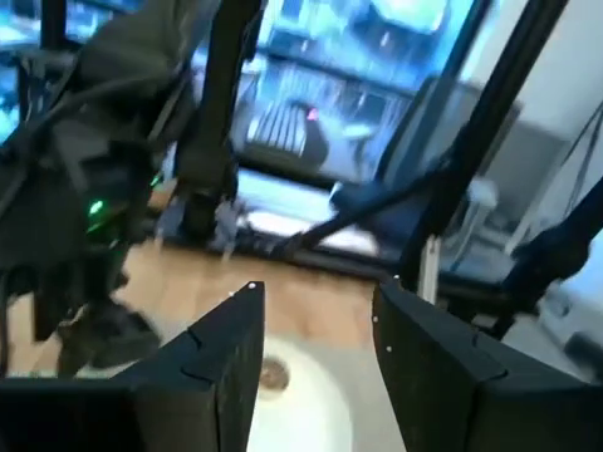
**Question:** How far away from the viewer does the wooden table at (315, 301) sit?
a) 0.625 m
b) 0.321 m
c) 1.215 m
**Answer:** a

**Question:** How far away from the viewer does the small brown donut at (273, 374) sit?
a) 0.264 m
b) 0.447 m
**Answer:** b

**Question:** How far away from the viewer does the white plate at (315, 404) sit?
a) 0.445 m
b) 0.170 m
c) 0.105 m
d) 0.275 m
**Answer:** a

**Question:** How far away from the viewer does pixel (294, 384) sit?
a) 0.461 m
b) 0.307 m
**Answer:** a

**Question:** How far away from the viewer does pixel (515, 131) sit?
a) 4.290 m
b) 2.110 m
c) 8.725 m
**Answer:** b

**Question:** How far away from the viewer does pixel (392, 348) sit?
a) 0.089 m
b) 0.471 m
c) 0.155 m
d) 0.270 m
**Answer:** a

**Question:** At what distance from the camera does pixel (509, 84) appear?
a) 0.575 m
b) 2.714 m
c) 0.264 m
d) 1.249 m
**Answer:** a

**Question:** How far back from the lens is pixel (284, 254)?
a) 1.446 m
b) 0.685 m
c) 0.995 m
**Answer:** b

